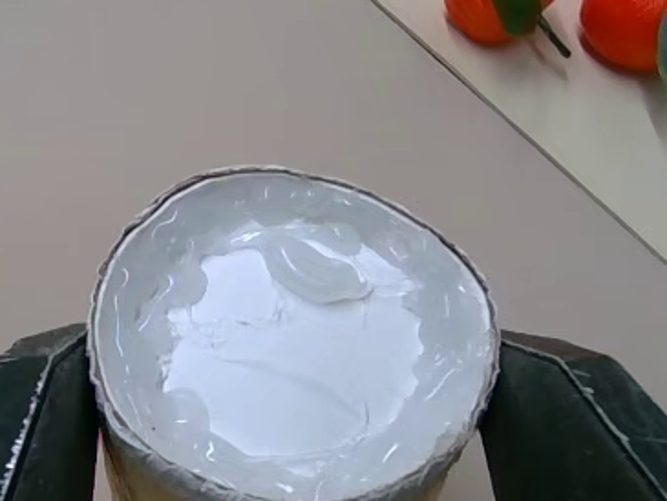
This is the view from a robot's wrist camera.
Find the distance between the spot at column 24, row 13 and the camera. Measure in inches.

9.4in

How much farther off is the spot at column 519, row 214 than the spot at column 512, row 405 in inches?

5.1in

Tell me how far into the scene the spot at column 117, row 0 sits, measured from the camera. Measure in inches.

9.9in

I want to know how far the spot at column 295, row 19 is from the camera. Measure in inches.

10.3in

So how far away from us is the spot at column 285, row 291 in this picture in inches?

3.8in

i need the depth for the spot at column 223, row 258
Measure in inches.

3.9in

